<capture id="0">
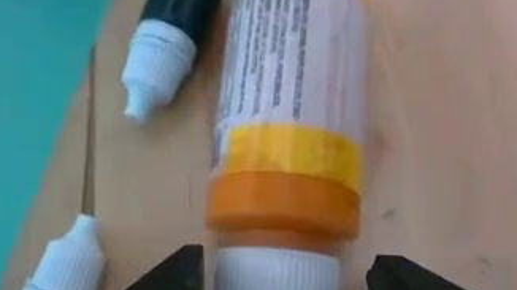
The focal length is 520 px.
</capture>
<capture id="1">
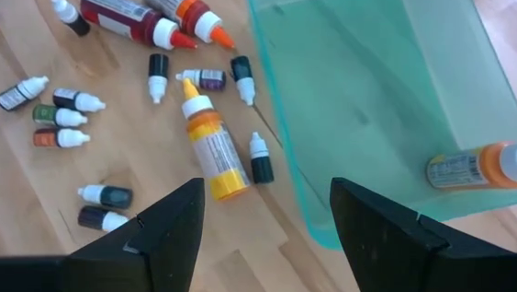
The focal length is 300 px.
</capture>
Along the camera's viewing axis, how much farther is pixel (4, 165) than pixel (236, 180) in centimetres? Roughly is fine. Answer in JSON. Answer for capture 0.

{"result_cm": 3}

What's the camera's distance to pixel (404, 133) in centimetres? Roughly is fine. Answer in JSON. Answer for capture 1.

{"result_cm": 30}

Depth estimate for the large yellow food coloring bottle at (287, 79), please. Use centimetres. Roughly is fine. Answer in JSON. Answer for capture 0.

{"result_cm": 11}

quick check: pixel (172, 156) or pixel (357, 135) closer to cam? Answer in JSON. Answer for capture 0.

{"result": "pixel (357, 135)"}

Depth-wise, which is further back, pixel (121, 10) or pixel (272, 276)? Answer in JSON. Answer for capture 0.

{"result": "pixel (121, 10)"}

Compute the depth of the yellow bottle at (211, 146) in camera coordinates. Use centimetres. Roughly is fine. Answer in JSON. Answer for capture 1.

{"result_cm": 26}

